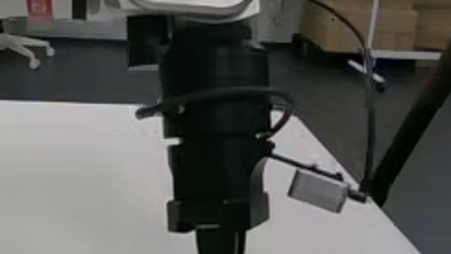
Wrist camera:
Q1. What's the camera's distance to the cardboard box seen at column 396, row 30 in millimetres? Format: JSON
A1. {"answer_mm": 5210}

